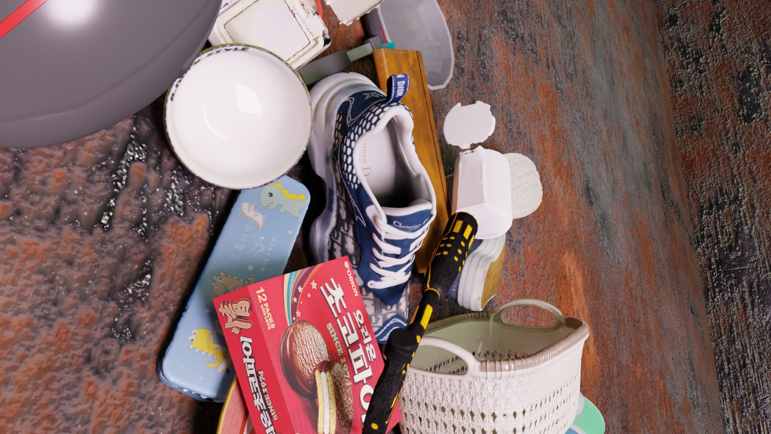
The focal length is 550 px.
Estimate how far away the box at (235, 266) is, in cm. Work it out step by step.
Opposite edges: (285, 176), (185, 395)
Real size across the view ≈ 20.2 cm
Size in the image = √((285 - 185)² + (395 - 176)²) = 241 px
Distance = focal length · real size / size in the image = 550 · 20.2 / 241 = 46.1 cm
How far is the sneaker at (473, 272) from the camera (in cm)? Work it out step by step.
Opposite edges: (505, 234), (463, 307)
Real size across the view ≈ 11.2 cm
Size in the image = √((505 - 463)² + (307 - 234)²) = 84 px
Distance = focal length · real size / size in the image = 550 · 11.2 / 84 = 73.3 cm
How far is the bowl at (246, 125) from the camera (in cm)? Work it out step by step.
Opposite edges: (164, 117), (312, 117)
Real size across the view ≈ 12.5 cm
Size in the image = 312 - 164 = 148 px
Distance = focal length · real size / size in the image = 550 · 12.5 / 148 = 46.5 cm
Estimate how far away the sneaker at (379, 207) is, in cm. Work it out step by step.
Opposite edges: (374, 84), (377, 342)
Real size across the view ≈ 23.7 cm
Size in the image = √((377 - 374)² + (342 - 84)²) = 258 px
Distance = focal length · real size / size in the image = 550 · 23.7 / 258 = 50.5 cm
